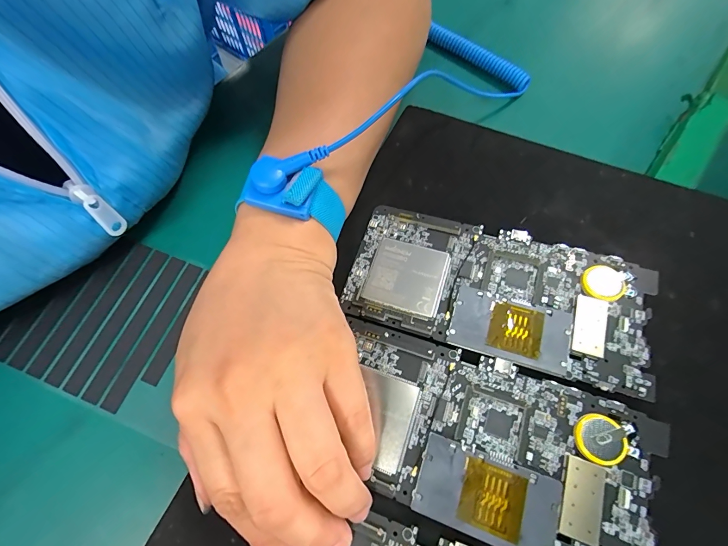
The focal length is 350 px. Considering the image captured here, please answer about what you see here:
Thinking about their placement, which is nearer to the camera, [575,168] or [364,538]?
[364,538]

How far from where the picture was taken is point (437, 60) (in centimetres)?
28.5

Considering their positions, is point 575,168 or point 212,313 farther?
point 575,168

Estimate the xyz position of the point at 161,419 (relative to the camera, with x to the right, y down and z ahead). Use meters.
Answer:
(-0.109, 0.079, 0.189)

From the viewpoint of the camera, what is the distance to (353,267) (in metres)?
0.204

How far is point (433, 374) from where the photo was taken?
17.5 cm

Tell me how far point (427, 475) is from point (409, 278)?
0.315ft

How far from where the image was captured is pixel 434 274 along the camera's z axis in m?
0.195

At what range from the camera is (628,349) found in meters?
0.168

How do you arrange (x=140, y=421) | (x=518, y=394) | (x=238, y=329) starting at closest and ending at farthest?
(x=238, y=329)
(x=518, y=394)
(x=140, y=421)

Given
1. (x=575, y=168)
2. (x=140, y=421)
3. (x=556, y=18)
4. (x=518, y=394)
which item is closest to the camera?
(x=518, y=394)

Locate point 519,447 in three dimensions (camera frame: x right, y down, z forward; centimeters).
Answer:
(7.0, 7.9, 15.7)

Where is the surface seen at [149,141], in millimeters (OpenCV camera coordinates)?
(-121, -74, 197)

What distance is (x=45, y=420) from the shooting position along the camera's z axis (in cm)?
18.9

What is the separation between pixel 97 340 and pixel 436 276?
0.199m

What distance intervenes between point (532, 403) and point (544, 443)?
0.67 inches

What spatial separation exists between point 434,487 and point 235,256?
13.7 cm

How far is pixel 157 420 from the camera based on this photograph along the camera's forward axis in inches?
7.41

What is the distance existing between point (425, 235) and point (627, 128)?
579 mm

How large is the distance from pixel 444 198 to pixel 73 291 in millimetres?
235

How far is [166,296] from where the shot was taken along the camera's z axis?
0.213 m

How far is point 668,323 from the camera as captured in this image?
0.181 metres

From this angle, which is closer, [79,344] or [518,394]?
[518,394]
